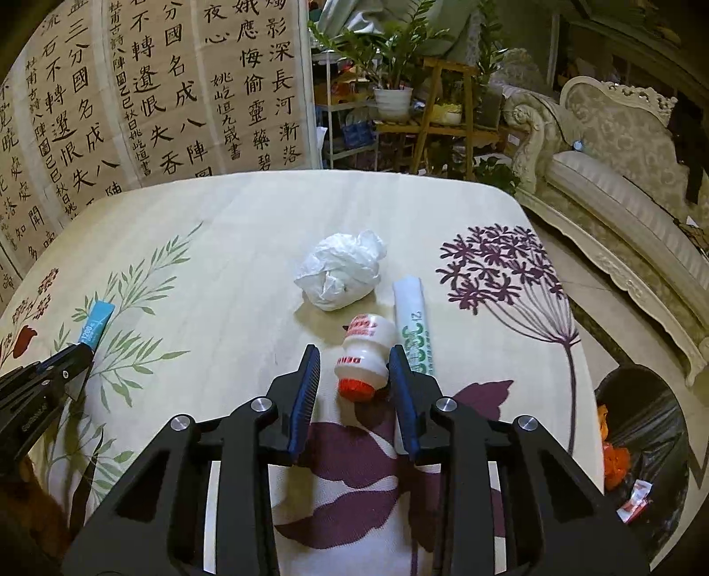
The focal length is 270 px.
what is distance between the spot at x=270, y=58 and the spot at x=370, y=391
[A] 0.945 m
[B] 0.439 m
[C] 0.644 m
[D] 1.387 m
A
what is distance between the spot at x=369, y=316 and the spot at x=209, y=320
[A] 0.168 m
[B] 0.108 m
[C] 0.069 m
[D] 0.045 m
B
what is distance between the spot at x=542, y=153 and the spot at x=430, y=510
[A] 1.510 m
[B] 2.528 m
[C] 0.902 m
A
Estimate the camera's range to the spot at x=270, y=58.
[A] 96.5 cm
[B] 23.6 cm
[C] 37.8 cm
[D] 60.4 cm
D
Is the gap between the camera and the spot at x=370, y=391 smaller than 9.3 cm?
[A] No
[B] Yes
A
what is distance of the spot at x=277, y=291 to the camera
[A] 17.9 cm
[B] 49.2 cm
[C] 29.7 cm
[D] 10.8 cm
A
